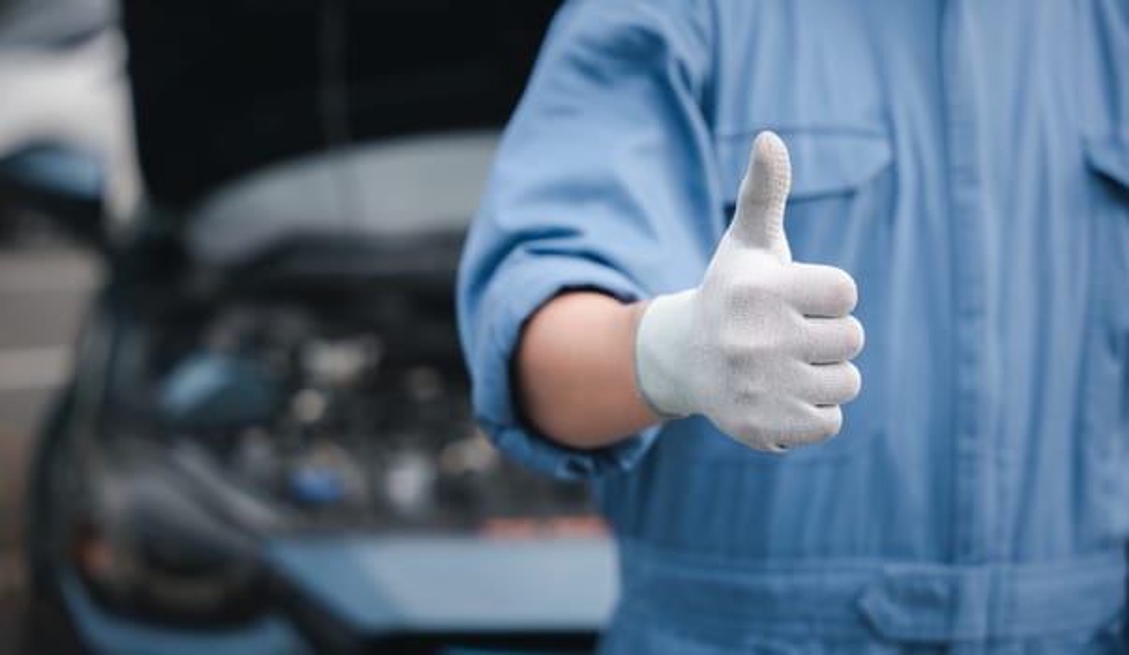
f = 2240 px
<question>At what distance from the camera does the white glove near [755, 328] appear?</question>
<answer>It's roughly 1161 mm from the lens.</answer>
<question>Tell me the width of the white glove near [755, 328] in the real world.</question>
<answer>I'd put it at 113 mm.</answer>
